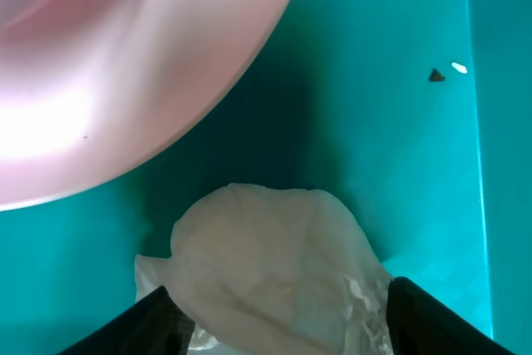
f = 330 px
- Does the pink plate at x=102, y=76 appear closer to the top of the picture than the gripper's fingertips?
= yes
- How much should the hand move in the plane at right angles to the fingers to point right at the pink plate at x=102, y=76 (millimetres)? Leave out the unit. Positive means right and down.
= (-48, -58)
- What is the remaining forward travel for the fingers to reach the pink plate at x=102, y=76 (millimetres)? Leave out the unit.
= 15
